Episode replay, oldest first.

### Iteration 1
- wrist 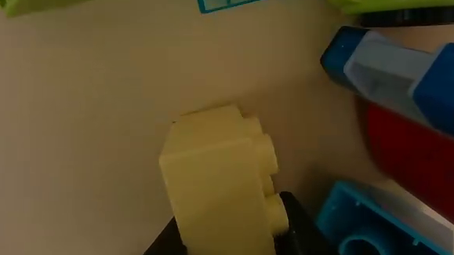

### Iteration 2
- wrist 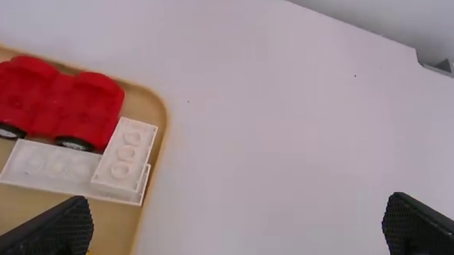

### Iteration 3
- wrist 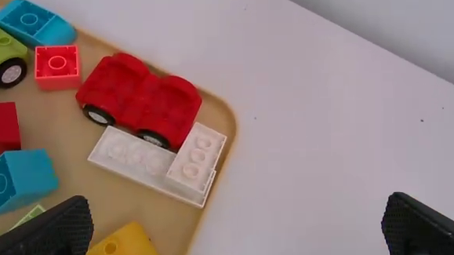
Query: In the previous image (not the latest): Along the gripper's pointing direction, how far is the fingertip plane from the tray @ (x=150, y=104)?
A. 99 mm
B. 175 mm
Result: B.
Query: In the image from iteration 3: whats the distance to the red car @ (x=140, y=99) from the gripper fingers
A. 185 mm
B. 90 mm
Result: A.
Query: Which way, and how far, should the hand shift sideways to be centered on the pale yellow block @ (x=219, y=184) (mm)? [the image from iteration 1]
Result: Left 4 mm.
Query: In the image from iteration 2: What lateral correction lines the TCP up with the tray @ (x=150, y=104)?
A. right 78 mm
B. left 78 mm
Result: B.
